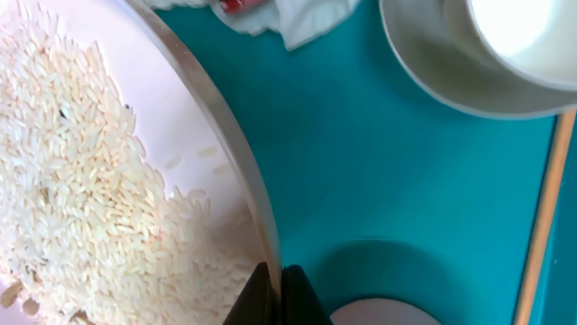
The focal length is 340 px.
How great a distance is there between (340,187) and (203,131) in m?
0.16

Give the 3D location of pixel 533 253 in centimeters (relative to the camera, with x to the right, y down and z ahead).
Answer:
(15.3, 5.7, 21.5)

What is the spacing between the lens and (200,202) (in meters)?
0.09

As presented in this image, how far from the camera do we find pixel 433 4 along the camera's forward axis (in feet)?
0.61

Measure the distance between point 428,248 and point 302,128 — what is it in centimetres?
11.8

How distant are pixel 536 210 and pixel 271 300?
0.673 ft

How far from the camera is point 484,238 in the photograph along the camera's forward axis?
0.723 ft

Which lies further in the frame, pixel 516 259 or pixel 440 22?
pixel 516 259

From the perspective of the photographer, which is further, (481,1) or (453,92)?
(481,1)

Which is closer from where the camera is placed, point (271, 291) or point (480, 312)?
point (271, 291)

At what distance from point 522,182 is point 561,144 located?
1.16 inches

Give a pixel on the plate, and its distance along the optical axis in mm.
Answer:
(205, 149), 83 mm

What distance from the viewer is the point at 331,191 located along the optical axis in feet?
0.78

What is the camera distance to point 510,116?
15.8cm

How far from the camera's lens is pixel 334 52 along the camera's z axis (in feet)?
0.70

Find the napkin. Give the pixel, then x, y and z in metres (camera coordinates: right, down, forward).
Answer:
(309, 7), at (0.011, -0.081, 0.176)

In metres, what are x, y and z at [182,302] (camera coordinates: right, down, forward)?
(-0.031, 0.041, 0.099)

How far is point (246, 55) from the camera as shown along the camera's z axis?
0.23 m

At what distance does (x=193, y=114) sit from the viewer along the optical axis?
3.21 inches
